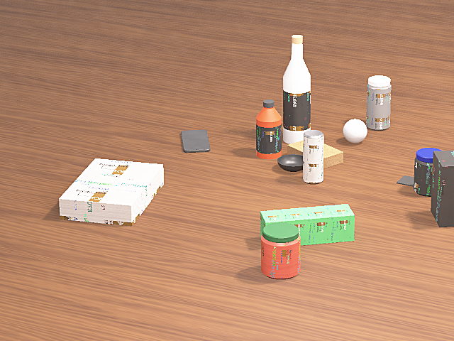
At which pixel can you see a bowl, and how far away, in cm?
(291, 163), 396.2 cm

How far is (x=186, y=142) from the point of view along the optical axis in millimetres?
4107

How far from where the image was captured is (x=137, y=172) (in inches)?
148.95

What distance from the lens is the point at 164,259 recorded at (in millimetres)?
3445

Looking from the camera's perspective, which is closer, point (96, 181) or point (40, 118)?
point (96, 181)

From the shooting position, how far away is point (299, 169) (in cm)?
390.0

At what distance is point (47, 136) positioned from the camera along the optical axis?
13.731 feet

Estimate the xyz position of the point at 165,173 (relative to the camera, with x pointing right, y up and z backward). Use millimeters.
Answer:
(-163, -8, -3923)

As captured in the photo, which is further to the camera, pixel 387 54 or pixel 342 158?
pixel 387 54

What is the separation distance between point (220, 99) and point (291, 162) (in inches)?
21.86

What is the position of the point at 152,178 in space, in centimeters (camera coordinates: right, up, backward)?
(-19.0, -2.1, -374.9)

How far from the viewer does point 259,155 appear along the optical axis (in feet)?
13.16

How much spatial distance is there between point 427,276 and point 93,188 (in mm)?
881

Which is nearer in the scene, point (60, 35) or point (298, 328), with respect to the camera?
point (298, 328)

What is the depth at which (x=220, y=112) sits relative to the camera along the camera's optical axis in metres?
4.35

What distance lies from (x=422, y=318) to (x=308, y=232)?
43.4 cm

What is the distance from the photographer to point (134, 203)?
142.56 inches

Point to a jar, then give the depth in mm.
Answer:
[378, 103], 4152 mm

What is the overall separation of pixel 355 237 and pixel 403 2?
201.9 centimetres
